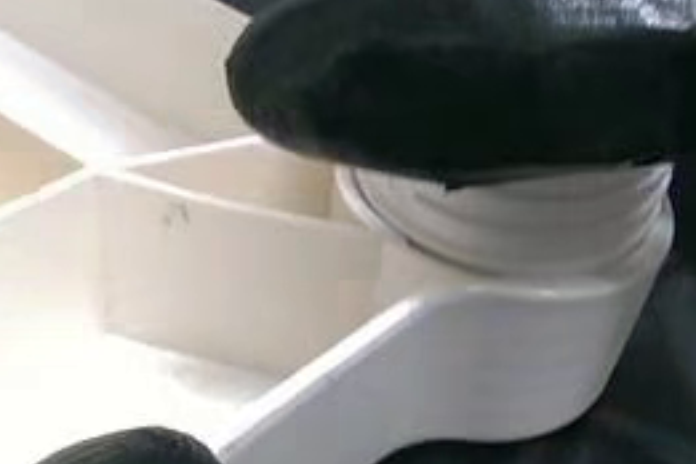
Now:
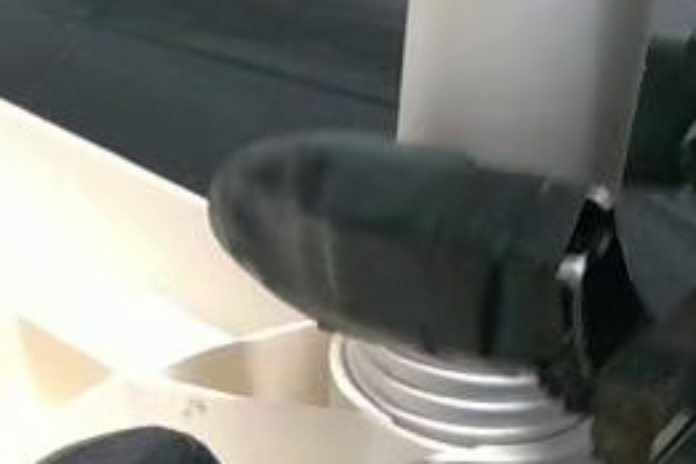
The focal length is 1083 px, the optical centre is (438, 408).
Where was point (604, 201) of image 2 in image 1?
moved
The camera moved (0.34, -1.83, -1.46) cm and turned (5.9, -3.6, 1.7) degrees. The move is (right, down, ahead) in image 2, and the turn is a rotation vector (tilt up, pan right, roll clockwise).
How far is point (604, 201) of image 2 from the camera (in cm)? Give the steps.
Match in image 1: it moved, so can't triangulate
Estimated depth ≈ 12.0 cm
